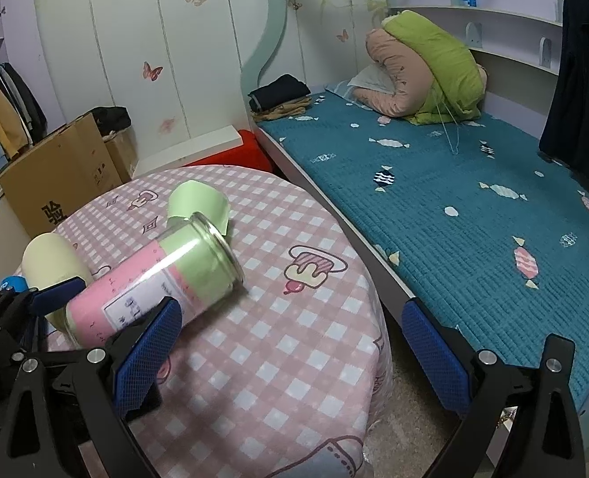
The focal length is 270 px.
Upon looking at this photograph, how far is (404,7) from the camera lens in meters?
1.178

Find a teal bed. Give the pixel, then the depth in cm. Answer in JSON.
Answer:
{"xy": [466, 210], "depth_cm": 64.2}

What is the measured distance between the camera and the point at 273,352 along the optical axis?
0.577ft

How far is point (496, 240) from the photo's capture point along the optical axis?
21.36 inches

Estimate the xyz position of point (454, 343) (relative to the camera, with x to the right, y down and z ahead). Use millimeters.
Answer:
(54, 36, 76)

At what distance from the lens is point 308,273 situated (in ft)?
0.734

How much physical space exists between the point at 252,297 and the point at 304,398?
0.093m

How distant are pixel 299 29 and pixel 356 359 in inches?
69.69

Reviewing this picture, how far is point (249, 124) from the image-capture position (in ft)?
5.204

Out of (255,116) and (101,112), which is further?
(255,116)

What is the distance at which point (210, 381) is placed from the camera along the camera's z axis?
0.163 m

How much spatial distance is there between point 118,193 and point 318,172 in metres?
0.648

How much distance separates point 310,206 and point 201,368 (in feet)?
0.633

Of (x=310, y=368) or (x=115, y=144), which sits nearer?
(x=310, y=368)

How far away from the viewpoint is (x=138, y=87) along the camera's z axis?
119.9 centimetres

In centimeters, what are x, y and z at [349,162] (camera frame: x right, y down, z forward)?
(19.3, -26.6, 91.9)

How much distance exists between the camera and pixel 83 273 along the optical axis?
0.195 meters

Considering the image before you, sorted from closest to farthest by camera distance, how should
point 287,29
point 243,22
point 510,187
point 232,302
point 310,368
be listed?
point 310,368, point 232,302, point 510,187, point 243,22, point 287,29
